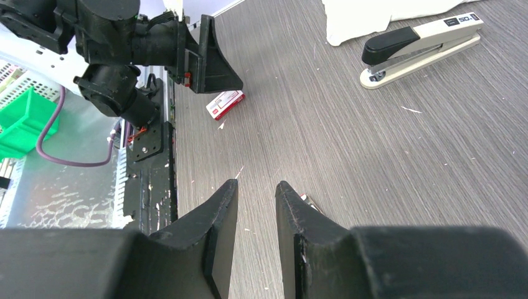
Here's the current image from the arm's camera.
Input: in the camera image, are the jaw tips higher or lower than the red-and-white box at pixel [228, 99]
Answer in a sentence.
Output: In the camera image, the jaw tips appear lower than the red-and-white box at pixel [228, 99].
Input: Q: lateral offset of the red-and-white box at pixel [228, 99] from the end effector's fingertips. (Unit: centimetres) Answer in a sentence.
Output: The horizontal offset in the image from the tool tip to the red-and-white box at pixel [228, 99] is 5.4 centimetres left.
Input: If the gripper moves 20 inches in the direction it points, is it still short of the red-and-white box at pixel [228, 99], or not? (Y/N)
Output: N
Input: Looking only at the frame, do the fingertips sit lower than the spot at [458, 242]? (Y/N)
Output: N.
